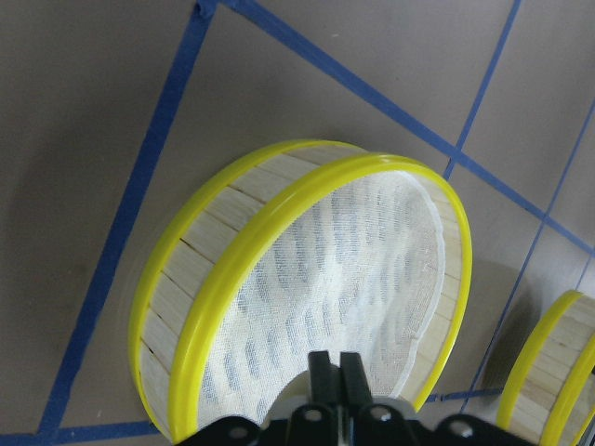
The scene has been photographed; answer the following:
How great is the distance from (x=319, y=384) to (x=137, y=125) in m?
0.14

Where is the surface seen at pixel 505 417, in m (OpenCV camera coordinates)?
(0.238, 0.229, 0.501)

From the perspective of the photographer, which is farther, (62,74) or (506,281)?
(506,281)

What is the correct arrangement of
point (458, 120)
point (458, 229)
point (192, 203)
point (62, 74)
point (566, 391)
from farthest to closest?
point (566, 391) > point (458, 120) > point (458, 229) > point (192, 203) > point (62, 74)

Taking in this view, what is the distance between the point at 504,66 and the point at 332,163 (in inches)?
9.84

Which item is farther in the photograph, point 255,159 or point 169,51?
point 255,159

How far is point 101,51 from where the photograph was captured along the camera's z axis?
0.18 m

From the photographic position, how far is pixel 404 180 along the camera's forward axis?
26.3 cm

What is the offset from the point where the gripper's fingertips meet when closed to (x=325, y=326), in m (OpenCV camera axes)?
(0.004, 0.010, 0.122)

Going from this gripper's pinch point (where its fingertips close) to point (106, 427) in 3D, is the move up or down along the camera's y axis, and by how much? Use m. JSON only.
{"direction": "down", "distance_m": 0.054}

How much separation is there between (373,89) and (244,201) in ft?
0.44

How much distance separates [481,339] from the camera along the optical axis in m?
0.51

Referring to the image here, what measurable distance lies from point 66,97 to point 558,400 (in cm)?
52.7

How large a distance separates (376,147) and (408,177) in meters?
0.05

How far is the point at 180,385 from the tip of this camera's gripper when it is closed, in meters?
0.07

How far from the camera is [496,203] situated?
17.03 inches

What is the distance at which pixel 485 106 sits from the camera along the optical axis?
36.8 cm

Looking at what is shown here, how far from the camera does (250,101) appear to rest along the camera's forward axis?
0.752 ft

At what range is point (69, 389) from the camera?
0.21m

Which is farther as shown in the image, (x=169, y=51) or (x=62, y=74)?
(x=169, y=51)

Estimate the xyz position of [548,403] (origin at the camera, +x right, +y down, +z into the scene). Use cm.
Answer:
(26.8, 19.8, 46.6)

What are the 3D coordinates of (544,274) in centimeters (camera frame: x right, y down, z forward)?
(32.5, 7.0, 57.4)

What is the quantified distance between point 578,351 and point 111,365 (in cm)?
47.4

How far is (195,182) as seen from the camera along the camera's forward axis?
0.22 meters

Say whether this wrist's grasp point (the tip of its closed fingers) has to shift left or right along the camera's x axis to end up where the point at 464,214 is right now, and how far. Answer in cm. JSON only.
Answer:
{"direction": "right", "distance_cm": 9.3}

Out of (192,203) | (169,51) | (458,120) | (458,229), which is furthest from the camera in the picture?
(458,120)

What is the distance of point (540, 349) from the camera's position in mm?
488
